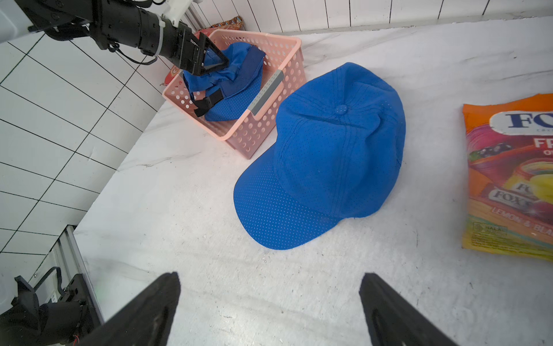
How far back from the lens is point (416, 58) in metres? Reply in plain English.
Measured from the camera, point (416, 58) is 0.311 m away.
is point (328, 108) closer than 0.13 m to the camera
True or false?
false
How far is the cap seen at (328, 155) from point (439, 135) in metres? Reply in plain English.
The distance separating the cap seen at (328, 155) and point (439, 135) is roughly 0.163 m.
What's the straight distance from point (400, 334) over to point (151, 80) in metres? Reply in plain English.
The distance separating point (400, 334) and point (151, 80) is roughly 0.783 m.
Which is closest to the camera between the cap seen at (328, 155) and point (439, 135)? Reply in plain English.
Of point (439, 135) and the cap seen at (328, 155), the one nearer the lens is the cap seen at (328, 155).
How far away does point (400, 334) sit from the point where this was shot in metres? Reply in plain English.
Point (400, 334) has a depth from the camera of 0.068 m.
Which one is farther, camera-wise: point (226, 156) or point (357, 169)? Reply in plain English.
Measured from the camera, the farther of point (226, 156) and point (357, 169) is point (226, 156).
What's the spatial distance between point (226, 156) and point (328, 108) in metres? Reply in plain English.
Point (328, 108) lies at a distance from point (226, 156) of about 0.233 m.
